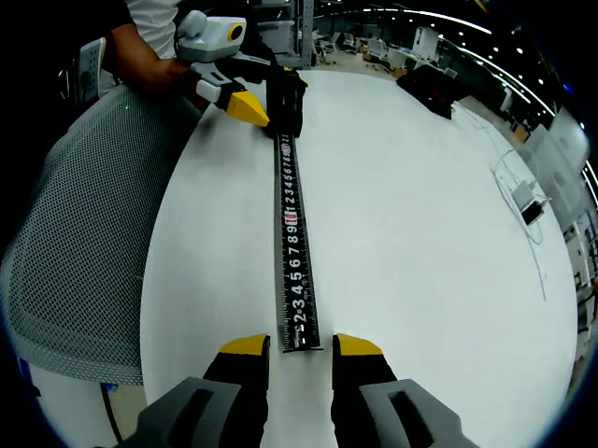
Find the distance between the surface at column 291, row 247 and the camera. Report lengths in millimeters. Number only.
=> 151
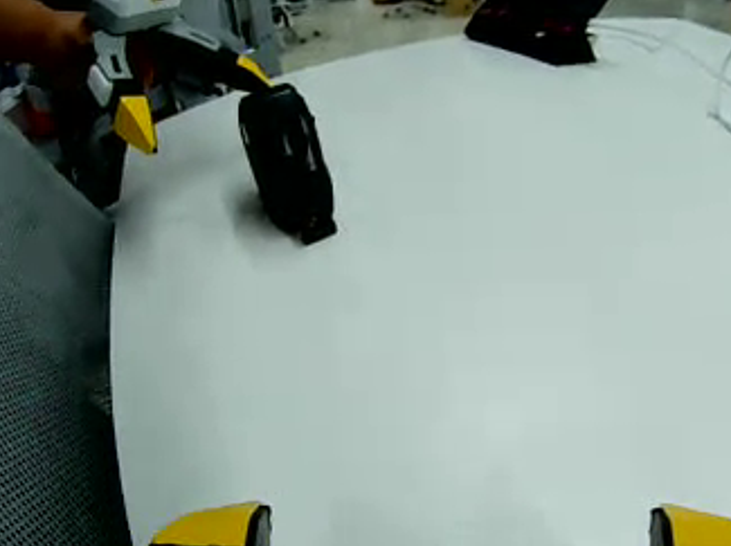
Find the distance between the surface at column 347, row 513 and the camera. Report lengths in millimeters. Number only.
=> 160
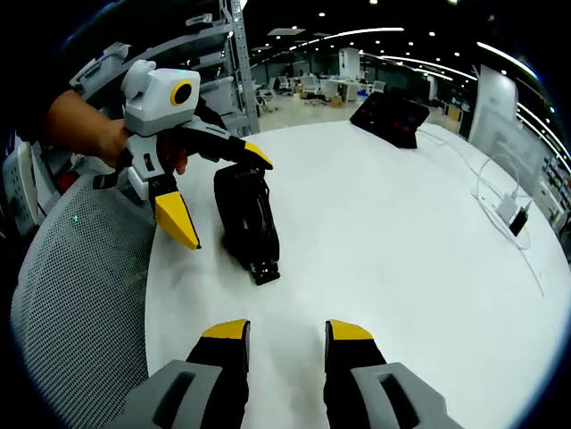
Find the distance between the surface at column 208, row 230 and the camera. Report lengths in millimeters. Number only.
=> 226
